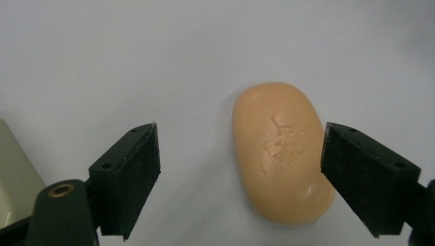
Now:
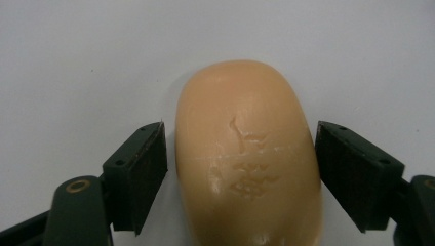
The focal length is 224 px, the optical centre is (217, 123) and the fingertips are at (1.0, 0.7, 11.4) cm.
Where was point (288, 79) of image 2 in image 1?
[305, 95]
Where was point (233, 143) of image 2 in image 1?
[274, 130]
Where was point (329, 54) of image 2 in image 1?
[333, 79]
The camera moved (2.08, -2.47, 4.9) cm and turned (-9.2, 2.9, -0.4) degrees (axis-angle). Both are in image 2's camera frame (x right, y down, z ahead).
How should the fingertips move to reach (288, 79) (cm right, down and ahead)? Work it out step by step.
Same point in image 1: (305, 95)
Lens distortion: small
With the camera's turn undone = (305, 95) rotated by (9.2, -2.9, 0.4) degrees = (295, 59)
Shift in y = 59 - 79 = -20 px
Pixels from centre = 59 - 123 = -64 px
Depth = (focal length * move down - pixels from centre * move ahead) / shift = (224 * (-2.47) - (-64) * 4.9) / (-20) = (-553.28 - (-313.6)) / (-20) = -239.68 / (-20) = 12.0 cm
Right of the camera = (x - centre x) * depth / focal length = (288 - 217) * 12.0 / 224 = 3.8 cm
Down from the camera = (y - centre y) * depth / focal length = (79 - 123) * 12.0 / 224 = -2.4 cm
From the fingertips = (right, down, depth) - fingertips = (3.8, -2.4, 12.0) - (1.0, 0.7, 11.4) = (2.8, -3.1, 0.6) cm
Between the fingers? no
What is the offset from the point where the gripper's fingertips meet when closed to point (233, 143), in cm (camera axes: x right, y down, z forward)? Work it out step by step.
Same point in image 1: (274, 130)
Lens distortion: small
With the camera's turn undone = (274, 130) rotated by (9.2, -2.9, 0.4) degrees = (263, 94)
Shift in y = 94 - 143 = -49 px
Pixels from centre = 94 - 123 = -29 px
Depth = (focal length * move down - pixels from centre * move ahead) / shift = (224 * (-2.47) - (-29) * 4.9) / (-49) = (-553.28 - (-142.1)) / (-49) = -411.18 / (-49) = 8.4 cm
Right of the camera = (x - centre x) * depth / focal length = (233 - 217) * 8.4 / 224 = 0.6 cm
Down from the camera = (y - centre y) * depth / focal length = (143 - 123) * 8.4 / 224 = 0.8 cm
From the fingertips = (right, down, depth) - fingertips = (0.6, 0.8, 8.4) - (1.0, 0.7, 11.4) = (-0.4, 0.1, -3.0) cm
Between the fingers? maybe
